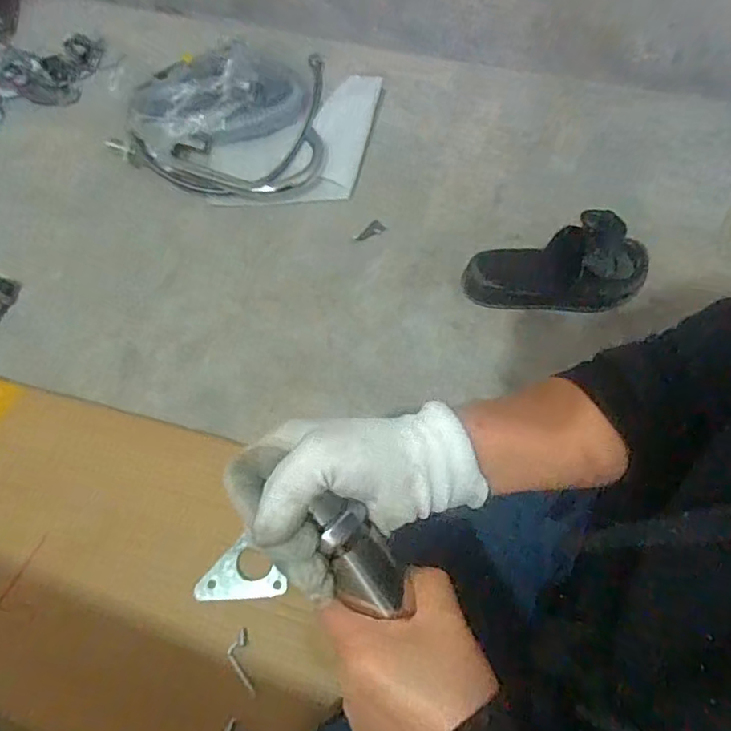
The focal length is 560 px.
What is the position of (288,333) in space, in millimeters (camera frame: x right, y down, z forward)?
(-103, -43, 759)

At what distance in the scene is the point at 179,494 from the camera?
2.177ft

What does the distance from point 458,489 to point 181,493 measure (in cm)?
44.7

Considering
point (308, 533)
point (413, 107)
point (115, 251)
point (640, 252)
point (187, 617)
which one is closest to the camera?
point (308, 533)

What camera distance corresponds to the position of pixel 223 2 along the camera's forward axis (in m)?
1.018

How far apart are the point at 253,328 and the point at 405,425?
1.618 feet

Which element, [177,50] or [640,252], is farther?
[177,50]

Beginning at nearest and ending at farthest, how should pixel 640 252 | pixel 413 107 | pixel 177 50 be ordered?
pixel 640 252
pixel 413 107
pixel 177 50

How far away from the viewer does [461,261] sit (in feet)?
2.641

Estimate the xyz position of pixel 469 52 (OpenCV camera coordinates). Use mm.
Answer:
(177, -534, 957)

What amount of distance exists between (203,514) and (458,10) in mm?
841

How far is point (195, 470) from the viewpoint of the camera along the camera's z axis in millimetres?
670

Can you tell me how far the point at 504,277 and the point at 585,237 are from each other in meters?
0.113

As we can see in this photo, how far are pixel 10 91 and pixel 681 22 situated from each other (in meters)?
1.108

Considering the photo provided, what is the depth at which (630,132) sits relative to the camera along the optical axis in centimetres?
90.7

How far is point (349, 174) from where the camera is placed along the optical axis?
849 millimetres

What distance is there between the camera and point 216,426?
0.710m

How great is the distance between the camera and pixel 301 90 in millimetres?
911

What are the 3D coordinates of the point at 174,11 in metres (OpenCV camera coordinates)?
(-0.356, -0.659, 1.045)

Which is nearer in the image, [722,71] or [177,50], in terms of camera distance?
[722,71]

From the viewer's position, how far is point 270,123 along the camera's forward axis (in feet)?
2.938

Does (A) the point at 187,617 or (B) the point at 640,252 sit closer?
(A) the point at 187,617

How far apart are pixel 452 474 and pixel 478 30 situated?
0.868 metres
